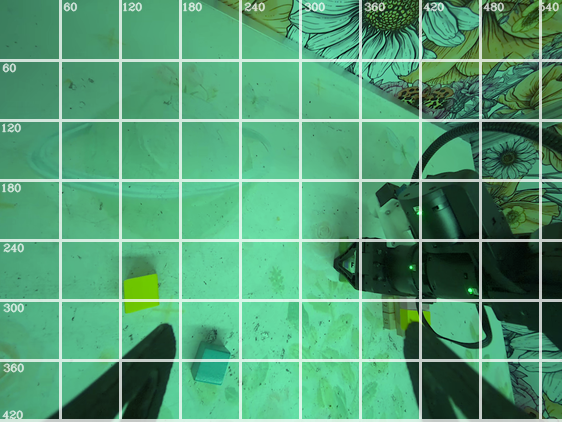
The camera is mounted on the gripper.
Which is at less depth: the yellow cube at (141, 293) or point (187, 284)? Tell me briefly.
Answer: The closer one is the yellow cube at (141, 293).
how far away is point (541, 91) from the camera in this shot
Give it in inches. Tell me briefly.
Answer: That's 21.7 inches.
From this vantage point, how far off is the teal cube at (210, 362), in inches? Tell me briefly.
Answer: 10.4 inches from the camera.
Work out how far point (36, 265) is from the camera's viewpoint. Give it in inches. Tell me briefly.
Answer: Close to 9.5 inches.
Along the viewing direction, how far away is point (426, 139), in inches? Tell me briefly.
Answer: I'd say 23.5 inches.
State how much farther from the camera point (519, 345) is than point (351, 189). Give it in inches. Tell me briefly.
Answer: 7.0 inches behind.
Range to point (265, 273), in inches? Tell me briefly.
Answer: About 13.4 inches.
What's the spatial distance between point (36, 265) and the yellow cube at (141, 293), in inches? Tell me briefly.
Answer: I get 3.9 inches.
